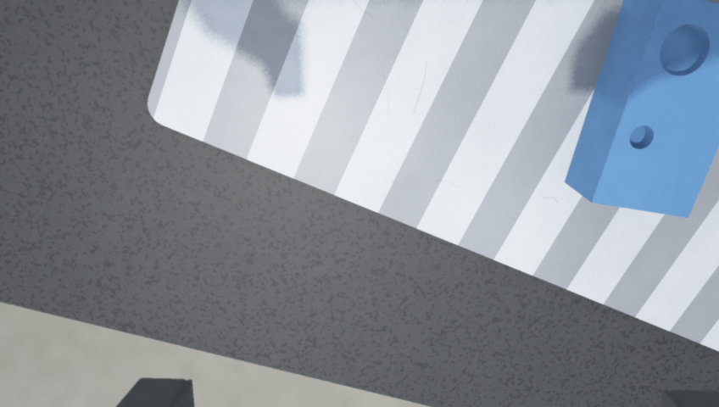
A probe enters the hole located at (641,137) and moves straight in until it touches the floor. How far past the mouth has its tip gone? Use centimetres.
approx. 0.7 cm
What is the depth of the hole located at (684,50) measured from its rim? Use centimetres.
approx. 0.5 cm
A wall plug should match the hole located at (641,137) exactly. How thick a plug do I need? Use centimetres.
approx. 1.1 cm
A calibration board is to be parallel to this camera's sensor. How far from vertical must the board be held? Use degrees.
approx. 69°
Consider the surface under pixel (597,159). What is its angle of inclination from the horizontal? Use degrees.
approx. 90°
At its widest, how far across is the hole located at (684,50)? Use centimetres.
approx. 2.1 cm
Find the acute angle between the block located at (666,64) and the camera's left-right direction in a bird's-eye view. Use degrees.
approx. 80°
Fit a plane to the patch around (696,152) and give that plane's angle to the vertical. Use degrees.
approx. 90°
